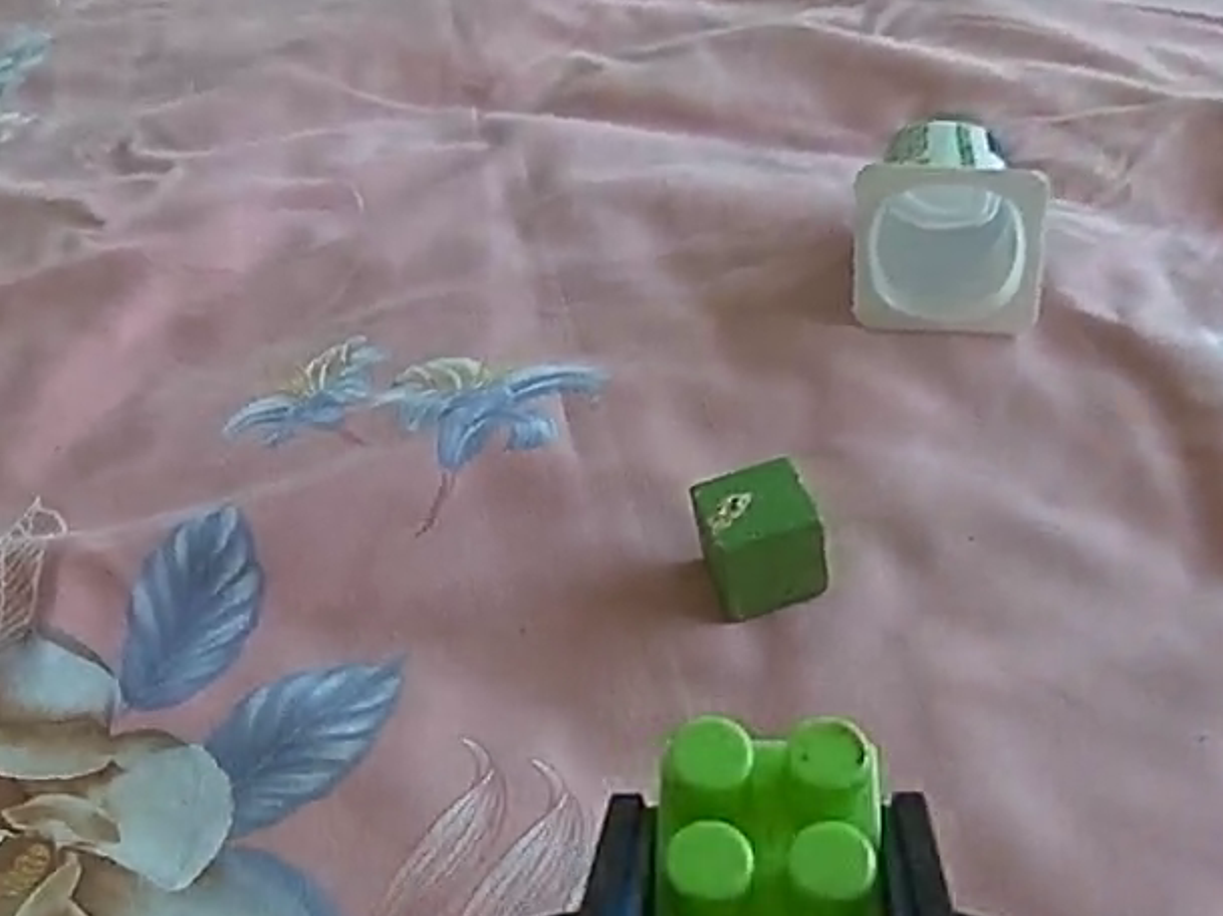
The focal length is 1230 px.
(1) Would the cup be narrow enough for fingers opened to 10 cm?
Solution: yes
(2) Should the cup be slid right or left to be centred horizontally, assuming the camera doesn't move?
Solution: left
